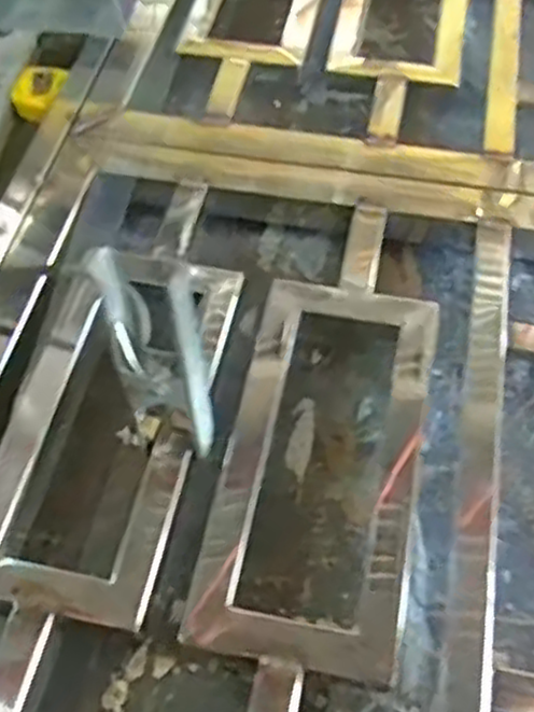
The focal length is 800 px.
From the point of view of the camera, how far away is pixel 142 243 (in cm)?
69.8

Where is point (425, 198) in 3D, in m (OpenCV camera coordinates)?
(0.132, -0.131, 0.657)

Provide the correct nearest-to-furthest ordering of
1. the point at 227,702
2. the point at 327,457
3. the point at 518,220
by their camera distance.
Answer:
the point at 227,702 < the point at 327,457 < the point at 518,220

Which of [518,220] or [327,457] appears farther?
[518,220]

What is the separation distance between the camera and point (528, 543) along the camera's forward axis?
557 mm

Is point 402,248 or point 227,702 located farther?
point 402,248

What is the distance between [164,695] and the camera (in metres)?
0.51

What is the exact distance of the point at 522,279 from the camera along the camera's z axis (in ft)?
2.19

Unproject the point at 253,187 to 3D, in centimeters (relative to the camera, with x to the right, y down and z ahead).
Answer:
(-1.1, -14.2, 66.5)

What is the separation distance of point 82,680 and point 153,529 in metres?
0.10

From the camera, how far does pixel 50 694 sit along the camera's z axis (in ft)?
1.70

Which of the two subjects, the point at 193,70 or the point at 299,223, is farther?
the point at 193,70

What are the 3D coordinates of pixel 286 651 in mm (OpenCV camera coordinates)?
(12, 175, 489)

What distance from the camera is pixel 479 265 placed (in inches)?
25.55

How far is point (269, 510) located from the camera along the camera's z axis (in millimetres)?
573

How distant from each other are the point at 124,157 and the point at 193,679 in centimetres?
41.7

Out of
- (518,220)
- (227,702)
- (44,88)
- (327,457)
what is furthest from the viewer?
(44,88)

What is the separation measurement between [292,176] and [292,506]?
0.901ft

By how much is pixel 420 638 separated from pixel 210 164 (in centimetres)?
40.3

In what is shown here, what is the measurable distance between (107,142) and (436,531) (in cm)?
42.1

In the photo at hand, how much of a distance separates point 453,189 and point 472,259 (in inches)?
2.38

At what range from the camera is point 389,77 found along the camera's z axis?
0.73 metres

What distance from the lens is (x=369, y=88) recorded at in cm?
74.0
